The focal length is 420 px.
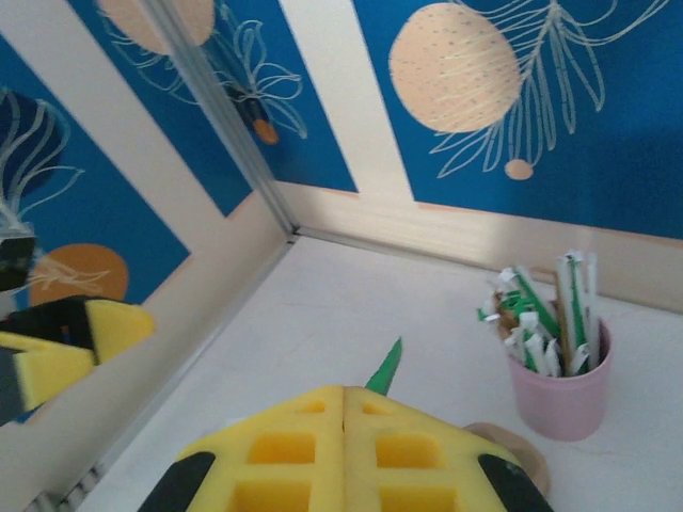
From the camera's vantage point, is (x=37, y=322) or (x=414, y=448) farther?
(x=37, y=322)

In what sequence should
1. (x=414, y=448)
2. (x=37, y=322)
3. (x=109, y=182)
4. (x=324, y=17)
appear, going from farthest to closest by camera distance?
(x=109, y=182) > (x=324, y=17) > (x=37, y=322) > (x=414, y=448)

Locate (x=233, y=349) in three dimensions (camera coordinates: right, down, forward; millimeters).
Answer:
(-211, 186, 833)

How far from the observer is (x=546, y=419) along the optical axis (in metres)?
0.494

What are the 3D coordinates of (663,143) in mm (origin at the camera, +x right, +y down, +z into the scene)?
(343, -119, 440)

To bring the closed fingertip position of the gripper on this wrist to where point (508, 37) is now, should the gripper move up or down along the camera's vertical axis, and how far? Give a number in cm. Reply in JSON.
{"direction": "up", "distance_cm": 27.0}

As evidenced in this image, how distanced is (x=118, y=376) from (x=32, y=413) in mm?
145

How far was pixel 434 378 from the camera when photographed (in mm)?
639

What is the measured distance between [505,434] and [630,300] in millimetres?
310

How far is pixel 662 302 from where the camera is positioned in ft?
1.939

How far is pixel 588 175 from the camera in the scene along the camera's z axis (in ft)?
1.692

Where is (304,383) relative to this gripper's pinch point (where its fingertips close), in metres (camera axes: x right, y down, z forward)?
(-0.061, 0.184, 0.623)

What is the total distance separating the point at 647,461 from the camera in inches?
18.72

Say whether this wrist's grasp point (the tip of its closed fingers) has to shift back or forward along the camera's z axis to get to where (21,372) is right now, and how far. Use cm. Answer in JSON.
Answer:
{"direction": "forward", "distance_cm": 14.9}

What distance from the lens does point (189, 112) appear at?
81.7 cm

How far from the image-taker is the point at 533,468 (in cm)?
45.5

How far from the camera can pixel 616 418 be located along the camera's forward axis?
20.27 inches

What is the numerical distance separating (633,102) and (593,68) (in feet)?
0.178

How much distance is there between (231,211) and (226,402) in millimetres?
414

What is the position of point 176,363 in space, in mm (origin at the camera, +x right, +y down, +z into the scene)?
(-356, 234, 914)

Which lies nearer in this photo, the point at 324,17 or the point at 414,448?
the point at 414,448

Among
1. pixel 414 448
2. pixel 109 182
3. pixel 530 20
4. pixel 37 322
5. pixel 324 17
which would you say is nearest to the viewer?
pixel 414 448

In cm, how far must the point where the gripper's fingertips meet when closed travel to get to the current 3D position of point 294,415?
2.1

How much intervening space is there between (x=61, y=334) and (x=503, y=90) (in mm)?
527

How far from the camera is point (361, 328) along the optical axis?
755 mm

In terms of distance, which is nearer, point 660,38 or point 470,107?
point 660,38

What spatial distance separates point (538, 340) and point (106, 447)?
82.0 cm
